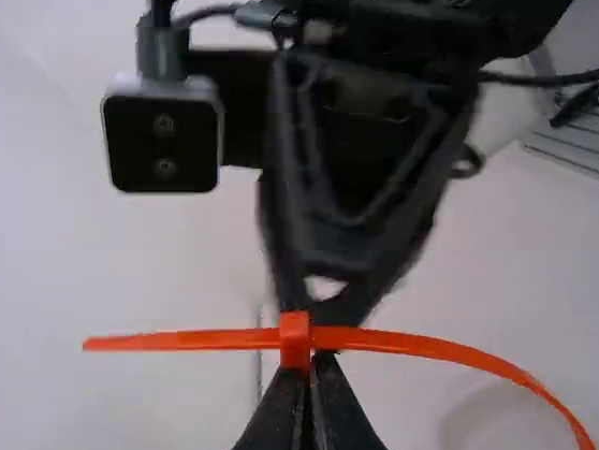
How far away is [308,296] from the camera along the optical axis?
10.8cm

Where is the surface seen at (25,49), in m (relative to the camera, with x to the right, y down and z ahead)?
(-0.493, -0.315, 0.750)

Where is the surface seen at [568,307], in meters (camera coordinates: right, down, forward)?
(0.340, 0.104, 0.520)

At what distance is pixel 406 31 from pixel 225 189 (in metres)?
0.78

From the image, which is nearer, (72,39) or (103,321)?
(103,321)

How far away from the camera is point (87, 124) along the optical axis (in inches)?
32.15

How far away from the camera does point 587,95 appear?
76.3 cm

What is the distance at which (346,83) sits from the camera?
13.1cm

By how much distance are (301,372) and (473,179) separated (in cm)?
89.3

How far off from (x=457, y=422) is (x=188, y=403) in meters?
0.36

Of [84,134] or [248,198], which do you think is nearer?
[84,134]

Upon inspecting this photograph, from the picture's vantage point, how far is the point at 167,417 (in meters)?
0.54

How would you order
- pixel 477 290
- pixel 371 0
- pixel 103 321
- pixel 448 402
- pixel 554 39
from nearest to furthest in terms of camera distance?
1. pixel 371 0
2. pixel 448 402
3. pixel 103 321
4. pixel 477 290
5. pixel 554 39

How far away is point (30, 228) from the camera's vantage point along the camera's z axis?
54.0 centimetres

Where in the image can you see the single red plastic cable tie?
(294, 330)

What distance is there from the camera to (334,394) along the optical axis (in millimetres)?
71

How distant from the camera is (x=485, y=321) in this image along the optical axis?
581 mm

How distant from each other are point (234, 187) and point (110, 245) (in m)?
0.30
